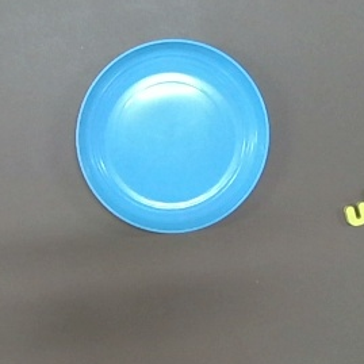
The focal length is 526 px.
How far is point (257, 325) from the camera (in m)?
0.598
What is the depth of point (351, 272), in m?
0.589
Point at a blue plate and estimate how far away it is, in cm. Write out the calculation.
Pixel: (173, 135)
Opposite edges: (75, 136), (269, 136)
Span in the image = 269 - 75 = 194 px
Physical span ~ 20.0 cm
Depth = focal length * physical span / span in the image = 526 * 20.0 / 194 = 54.2 cm
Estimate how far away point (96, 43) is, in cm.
54.3
